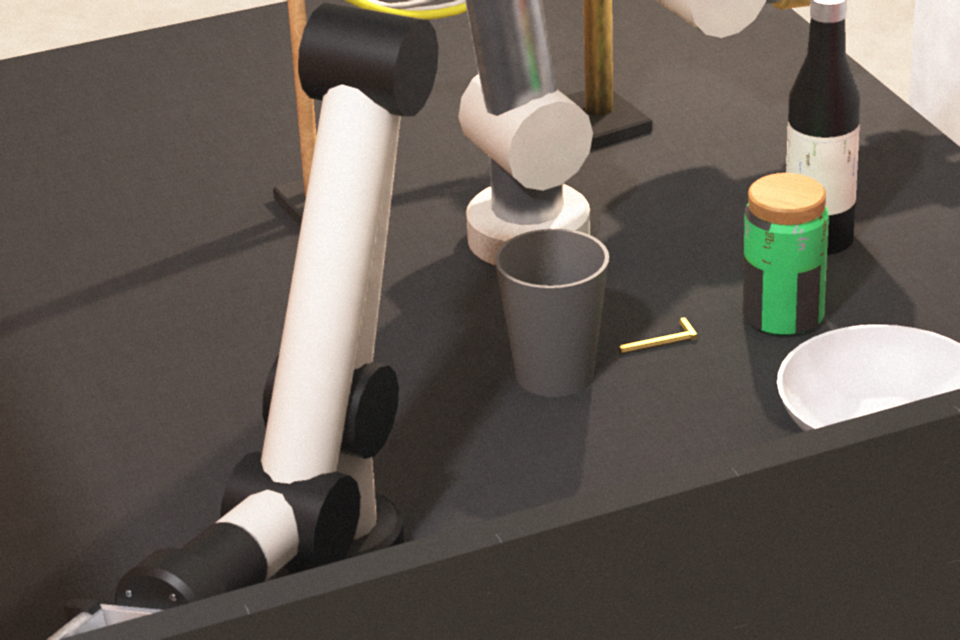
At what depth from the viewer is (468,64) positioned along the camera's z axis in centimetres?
245.3

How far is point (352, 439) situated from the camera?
1.68 metres

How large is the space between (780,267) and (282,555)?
0.55 m

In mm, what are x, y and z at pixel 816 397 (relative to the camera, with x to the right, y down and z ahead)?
(262, 60, 1924)

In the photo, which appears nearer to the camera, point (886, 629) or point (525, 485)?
point (886, 629)

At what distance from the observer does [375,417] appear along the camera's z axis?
170.6cm

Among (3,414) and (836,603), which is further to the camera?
(3,414)

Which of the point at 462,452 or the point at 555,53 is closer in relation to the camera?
the point at 462,452

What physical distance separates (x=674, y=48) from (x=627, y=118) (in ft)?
0.59

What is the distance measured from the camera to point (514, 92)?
2.04 m

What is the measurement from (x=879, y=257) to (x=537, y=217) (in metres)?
0.30

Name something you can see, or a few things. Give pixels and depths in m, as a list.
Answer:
- jar [785, 254]: 1.970 m
- bottle [827, 120]: 2.052 m

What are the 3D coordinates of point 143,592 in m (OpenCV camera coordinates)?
(-0.211, 0.171, 1.548)

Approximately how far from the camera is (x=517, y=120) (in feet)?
6.71

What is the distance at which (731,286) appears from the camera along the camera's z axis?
2.09m

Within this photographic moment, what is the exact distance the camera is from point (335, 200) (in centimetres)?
164.4

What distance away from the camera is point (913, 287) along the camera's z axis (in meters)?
2.07

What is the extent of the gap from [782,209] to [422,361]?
1.037ft
